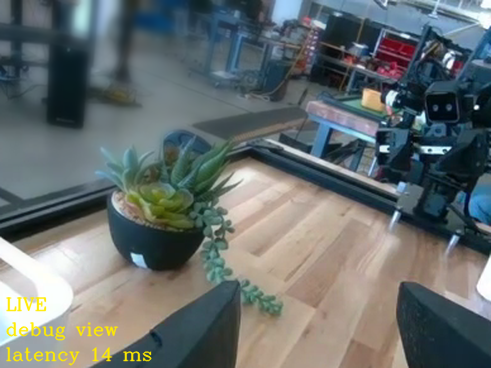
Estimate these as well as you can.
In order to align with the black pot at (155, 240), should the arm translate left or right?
Looks like left.
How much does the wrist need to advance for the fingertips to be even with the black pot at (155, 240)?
Approximately 25.3 centimeters.
